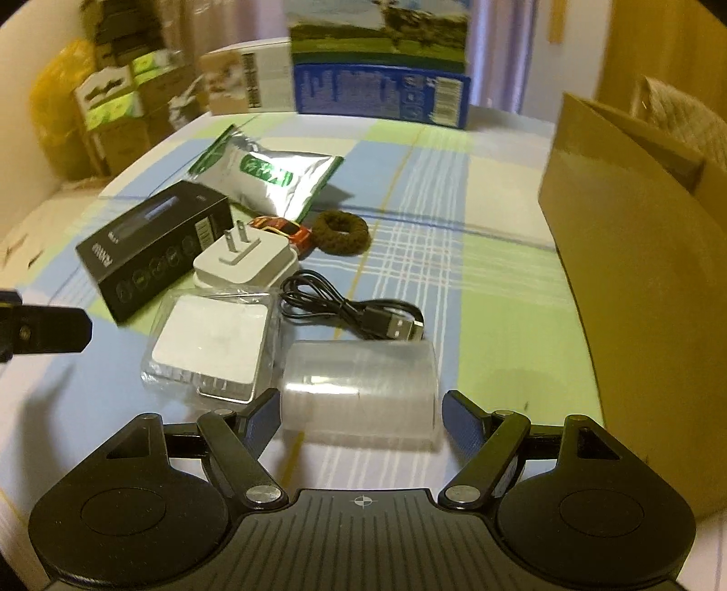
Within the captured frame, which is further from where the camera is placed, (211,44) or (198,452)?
(211,44)

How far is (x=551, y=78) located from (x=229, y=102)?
35.35 inches

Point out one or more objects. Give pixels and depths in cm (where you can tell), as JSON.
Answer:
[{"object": "translucent plastic cup", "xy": [359, 387], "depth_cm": 13.1}, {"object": "brown hair tie", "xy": [341, 232]}, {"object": "white plug adapter", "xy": [246, 268], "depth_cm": 20.8}]

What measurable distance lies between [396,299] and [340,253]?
0.242ft

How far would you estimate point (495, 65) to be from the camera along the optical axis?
1.023 m

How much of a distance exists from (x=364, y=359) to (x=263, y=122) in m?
0.500

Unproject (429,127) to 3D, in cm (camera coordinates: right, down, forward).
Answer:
(9.9, -27.9, 44.6)

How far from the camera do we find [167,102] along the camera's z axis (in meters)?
0.909

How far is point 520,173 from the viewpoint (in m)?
0.362

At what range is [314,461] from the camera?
155 mm

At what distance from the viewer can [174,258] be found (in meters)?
0.230

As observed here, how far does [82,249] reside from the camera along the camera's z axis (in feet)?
0.667

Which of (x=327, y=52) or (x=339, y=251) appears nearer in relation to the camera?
(x=339, y=251)

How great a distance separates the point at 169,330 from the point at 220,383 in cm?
4.5

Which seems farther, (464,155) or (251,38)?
(251,38)

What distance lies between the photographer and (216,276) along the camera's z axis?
0.669 ft

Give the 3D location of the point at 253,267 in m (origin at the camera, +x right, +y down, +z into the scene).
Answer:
(-0.070, -0.031, 0.209)

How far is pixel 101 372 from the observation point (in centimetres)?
18.2
